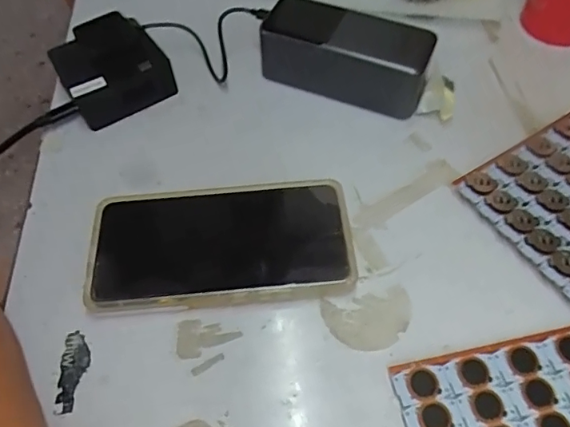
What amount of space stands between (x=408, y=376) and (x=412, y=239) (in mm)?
91

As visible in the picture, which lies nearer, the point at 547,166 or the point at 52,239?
the point at 547,166

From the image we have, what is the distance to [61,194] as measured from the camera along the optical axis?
1.387 feet

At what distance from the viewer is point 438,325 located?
30.4 cm

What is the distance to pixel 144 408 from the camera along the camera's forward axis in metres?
0.282

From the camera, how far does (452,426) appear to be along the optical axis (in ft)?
0.885

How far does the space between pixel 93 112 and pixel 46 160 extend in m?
0.054

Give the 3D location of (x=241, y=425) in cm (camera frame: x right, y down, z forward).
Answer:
(-2.3, 11.5, 27.8)

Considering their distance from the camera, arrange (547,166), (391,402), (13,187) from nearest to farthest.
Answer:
(391,402)
(547,166)
(13,187)

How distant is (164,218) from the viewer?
34.6 cm

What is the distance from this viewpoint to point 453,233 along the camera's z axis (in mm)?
336

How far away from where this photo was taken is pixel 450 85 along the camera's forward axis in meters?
0.398

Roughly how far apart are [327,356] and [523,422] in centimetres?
10.9

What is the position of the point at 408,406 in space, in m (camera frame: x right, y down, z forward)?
(0.067, 0.105, 0.275)

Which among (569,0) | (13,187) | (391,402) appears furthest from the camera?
(13,187)

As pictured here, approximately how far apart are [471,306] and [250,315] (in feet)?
0.444

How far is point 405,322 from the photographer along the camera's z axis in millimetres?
305

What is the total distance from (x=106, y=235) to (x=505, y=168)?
0.281 meters

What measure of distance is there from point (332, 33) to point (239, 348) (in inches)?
9.54

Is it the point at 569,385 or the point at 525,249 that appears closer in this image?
the point at 569,385

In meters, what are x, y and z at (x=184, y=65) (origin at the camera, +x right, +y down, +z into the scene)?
(-0.091, -0.134, 0.451)

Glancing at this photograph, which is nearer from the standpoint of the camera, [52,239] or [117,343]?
[117,343]

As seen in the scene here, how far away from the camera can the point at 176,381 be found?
0.951 feet
